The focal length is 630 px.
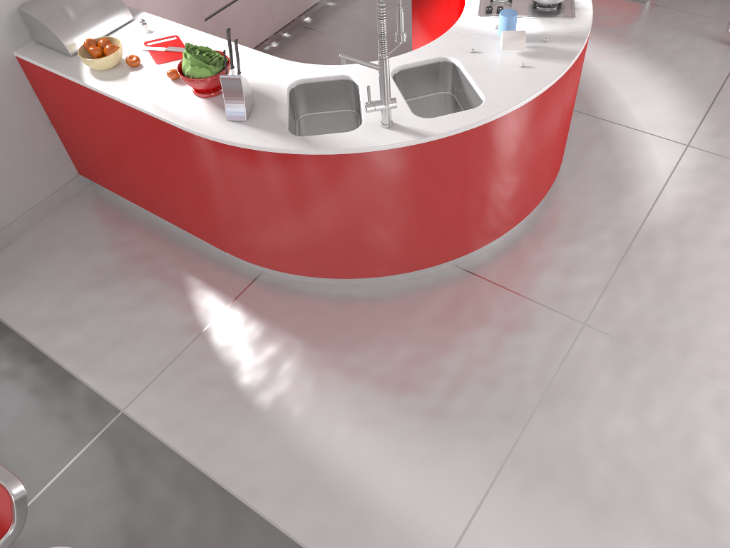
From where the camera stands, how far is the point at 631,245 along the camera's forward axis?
3208mm

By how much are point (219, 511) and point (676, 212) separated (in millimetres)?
2683

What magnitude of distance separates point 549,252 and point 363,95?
1259mm

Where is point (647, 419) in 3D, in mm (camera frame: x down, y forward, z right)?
(598, 2594, 1160)

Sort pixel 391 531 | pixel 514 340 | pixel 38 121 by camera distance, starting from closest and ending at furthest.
1. pixel 391 531
2. pixel 514 340
3. pixel 38 121

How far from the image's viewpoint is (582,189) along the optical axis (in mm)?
3494

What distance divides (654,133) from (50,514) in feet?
12.1

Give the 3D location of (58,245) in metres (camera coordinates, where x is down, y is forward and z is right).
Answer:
(-0.16, 3.49, -1.69)

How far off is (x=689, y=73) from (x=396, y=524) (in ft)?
11.4

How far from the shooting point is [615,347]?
9.28ft

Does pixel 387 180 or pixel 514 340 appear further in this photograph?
pixel 514 340

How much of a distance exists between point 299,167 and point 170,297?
1.11 m

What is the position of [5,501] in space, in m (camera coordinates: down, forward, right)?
(0.62, 1.71, -0.98)

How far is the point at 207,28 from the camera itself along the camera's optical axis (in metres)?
4.10

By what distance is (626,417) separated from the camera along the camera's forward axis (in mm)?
2608

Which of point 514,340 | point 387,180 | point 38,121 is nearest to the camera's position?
point 387,180

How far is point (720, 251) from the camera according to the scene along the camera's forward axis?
3.14 m

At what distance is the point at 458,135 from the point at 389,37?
246 centimetres

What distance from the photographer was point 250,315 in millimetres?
3088

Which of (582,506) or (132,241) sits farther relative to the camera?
(132,241)

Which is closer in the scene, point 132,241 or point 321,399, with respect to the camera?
point 321,399

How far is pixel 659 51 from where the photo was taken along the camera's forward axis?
431 cm

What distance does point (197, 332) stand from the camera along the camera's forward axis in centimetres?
304
